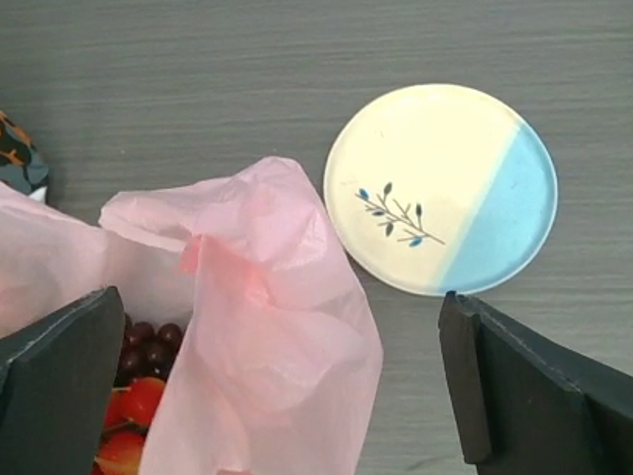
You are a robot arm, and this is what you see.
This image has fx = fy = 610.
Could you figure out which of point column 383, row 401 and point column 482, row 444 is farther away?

point column 383, row 401

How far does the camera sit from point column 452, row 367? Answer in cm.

15.5

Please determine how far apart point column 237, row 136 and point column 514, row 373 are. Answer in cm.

51.8

